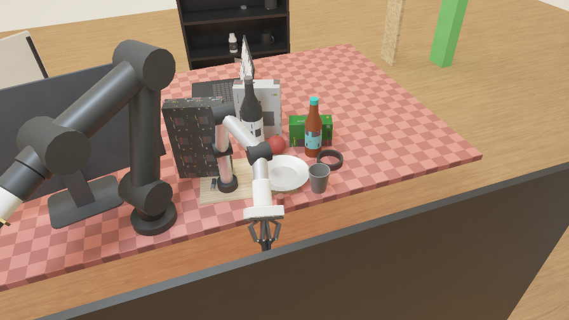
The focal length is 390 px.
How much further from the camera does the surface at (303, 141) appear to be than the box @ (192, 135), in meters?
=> By about 0.22 m.
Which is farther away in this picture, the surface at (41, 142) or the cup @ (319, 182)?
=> The more distant is the cup @ (319, 182).
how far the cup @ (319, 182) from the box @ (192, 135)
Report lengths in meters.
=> Best guess: 0.43 m.
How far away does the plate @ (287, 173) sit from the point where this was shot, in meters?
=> Around 1.36 m.
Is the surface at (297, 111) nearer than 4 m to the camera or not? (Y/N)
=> Y
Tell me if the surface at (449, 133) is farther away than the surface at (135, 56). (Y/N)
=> Y
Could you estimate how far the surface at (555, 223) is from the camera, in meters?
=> The depth is 1.12 m.
